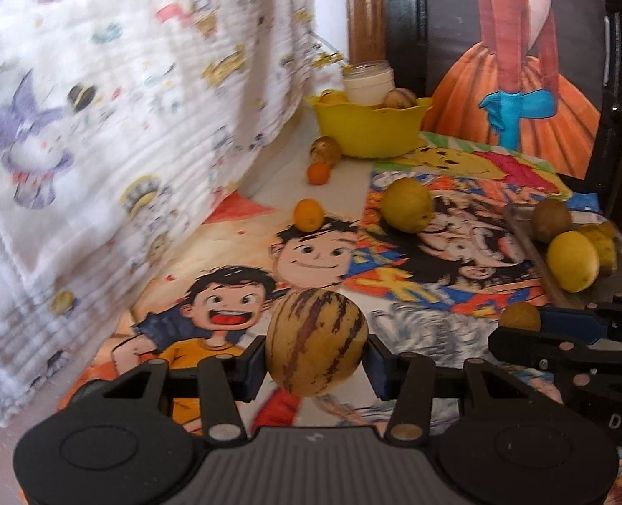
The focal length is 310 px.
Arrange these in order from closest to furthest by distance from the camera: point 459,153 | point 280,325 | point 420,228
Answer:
point 280,325, point 420,228, point 459,153

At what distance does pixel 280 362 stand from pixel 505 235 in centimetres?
30.1

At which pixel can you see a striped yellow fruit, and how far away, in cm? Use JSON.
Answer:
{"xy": [317, 342], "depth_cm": 12.3}

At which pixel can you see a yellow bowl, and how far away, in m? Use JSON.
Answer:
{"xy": [369, 130], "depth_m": 0.428}

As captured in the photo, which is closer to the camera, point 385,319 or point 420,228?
point 385,319

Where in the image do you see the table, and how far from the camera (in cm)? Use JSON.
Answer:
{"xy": [271, 186], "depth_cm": 41.3}

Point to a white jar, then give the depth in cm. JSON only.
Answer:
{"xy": [369, 82], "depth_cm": 41.0}

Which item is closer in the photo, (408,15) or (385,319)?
(385,319)

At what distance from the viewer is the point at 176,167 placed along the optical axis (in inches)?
7.75

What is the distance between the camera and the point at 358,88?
0.425m

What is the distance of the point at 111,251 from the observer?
0.491ft

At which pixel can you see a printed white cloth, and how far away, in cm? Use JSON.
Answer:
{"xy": [104, 123], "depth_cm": 13.0}

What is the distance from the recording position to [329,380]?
12.7 centimetres

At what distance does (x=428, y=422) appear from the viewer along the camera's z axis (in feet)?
0.193

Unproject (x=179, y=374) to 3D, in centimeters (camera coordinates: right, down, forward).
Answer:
(-4.4, 4.0, 9.0)

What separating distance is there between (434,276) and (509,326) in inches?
4.61

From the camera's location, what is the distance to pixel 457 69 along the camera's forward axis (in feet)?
2.169

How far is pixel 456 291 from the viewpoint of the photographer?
0.771 feet

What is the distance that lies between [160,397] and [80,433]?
1.06 inches

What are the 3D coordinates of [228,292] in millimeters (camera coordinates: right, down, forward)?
(-67, 32, 247)

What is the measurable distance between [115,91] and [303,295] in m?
0.152

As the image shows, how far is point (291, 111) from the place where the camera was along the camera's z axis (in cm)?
41.4

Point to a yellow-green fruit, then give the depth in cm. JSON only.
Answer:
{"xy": [407, 204], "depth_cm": 28.1}
